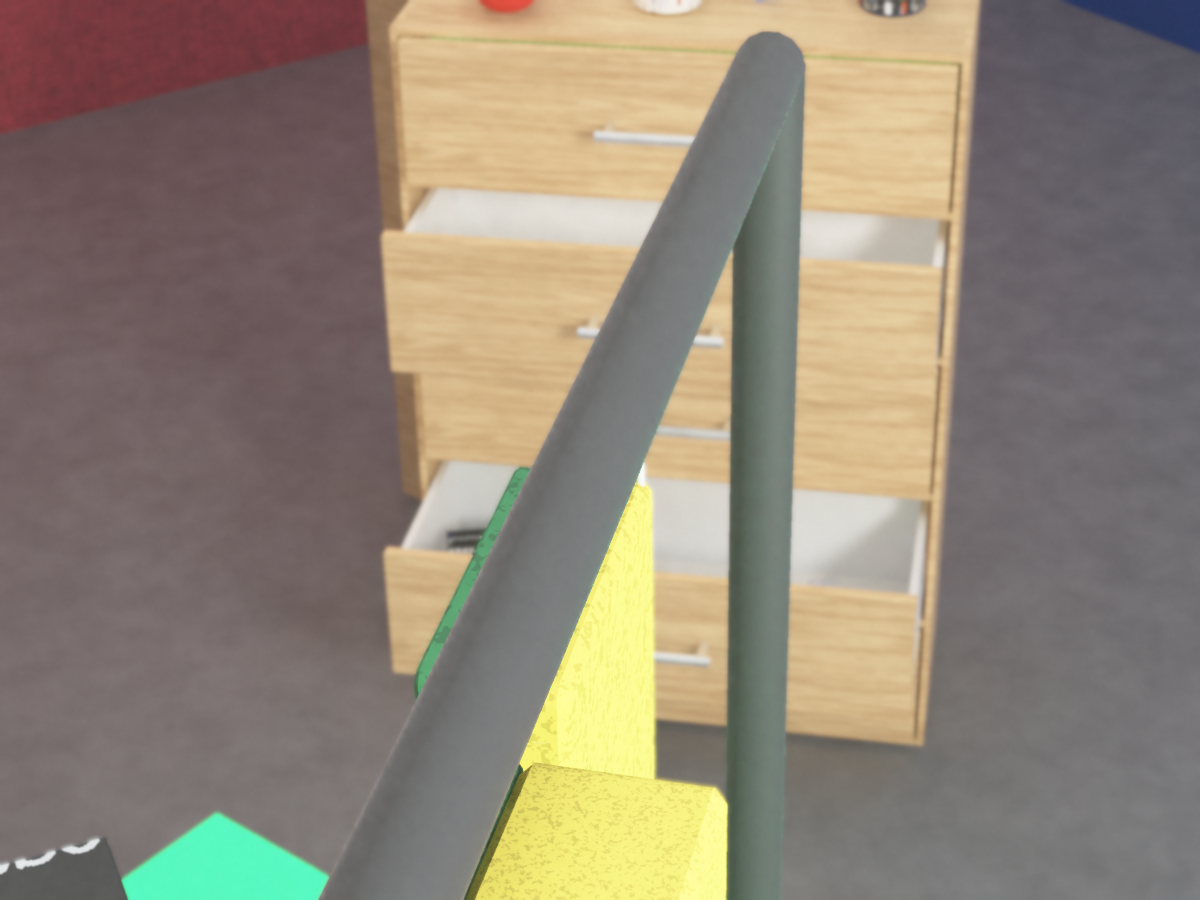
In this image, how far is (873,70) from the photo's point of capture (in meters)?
2.08

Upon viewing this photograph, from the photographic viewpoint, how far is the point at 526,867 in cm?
32.0

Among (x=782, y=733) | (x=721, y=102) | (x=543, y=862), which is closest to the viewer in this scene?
(x=543, y=862)

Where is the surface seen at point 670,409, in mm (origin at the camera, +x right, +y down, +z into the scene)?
(73, -42, 2306)

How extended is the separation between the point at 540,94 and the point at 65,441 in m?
1.20

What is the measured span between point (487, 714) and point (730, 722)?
1.128 ft

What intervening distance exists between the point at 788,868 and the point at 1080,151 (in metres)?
1.95

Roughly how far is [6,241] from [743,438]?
322.5cm

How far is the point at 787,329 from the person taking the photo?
58.6cm

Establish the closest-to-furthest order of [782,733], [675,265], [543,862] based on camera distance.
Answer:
[543,862], [675,265], [782,733]

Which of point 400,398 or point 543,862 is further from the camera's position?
point 400,398

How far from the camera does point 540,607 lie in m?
0.34

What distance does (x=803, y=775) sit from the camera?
7.997ft

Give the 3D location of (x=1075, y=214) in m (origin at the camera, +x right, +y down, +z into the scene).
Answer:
(0.779, -0.386, 3.661)

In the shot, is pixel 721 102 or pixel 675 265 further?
pixel 721 102

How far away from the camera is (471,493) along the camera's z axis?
2504mm

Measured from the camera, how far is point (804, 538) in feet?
8.04

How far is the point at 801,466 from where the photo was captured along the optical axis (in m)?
2.31

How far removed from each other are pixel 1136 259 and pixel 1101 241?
79mm

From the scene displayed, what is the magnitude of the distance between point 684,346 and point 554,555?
8.4 cm

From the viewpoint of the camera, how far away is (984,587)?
8.994ft

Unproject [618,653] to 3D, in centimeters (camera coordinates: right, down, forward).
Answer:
(0.4, 3.9, 42.6)
